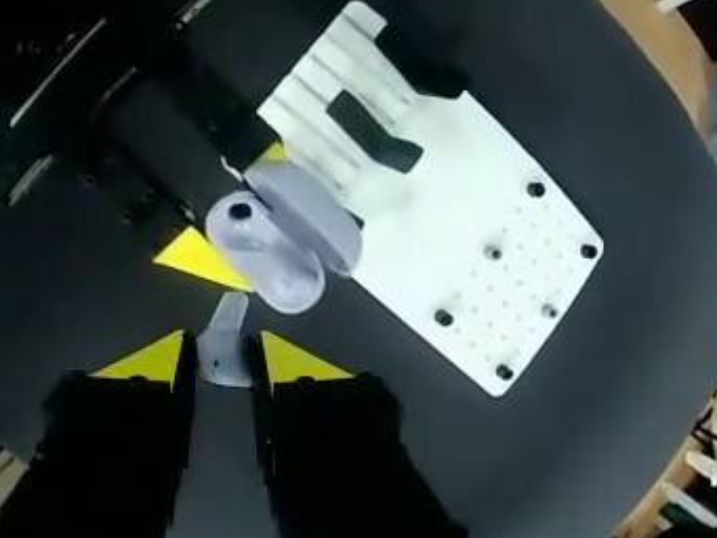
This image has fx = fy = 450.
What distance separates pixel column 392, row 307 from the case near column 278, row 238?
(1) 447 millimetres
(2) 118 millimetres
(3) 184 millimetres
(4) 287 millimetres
3
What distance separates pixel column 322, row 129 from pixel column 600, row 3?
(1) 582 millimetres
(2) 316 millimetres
2
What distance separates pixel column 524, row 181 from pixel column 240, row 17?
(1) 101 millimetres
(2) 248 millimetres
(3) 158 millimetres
2
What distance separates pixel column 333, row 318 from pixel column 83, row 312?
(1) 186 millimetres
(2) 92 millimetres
1
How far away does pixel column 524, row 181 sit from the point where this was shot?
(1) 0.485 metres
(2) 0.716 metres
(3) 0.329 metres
3
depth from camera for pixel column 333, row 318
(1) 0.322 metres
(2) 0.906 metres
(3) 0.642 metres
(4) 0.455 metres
1
